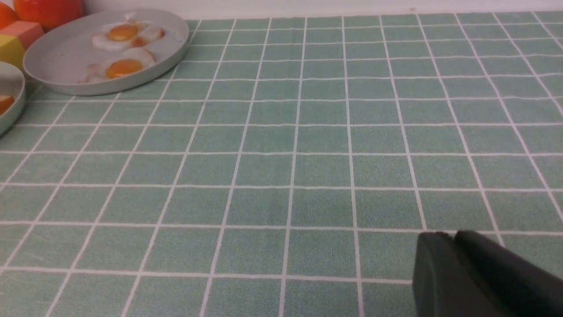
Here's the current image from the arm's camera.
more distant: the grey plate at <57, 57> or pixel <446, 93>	grey plate at <57, 57>
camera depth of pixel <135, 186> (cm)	33
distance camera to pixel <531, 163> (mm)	322
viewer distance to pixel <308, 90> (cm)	41
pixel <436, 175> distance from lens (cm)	32
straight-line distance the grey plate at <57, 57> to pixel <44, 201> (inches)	9
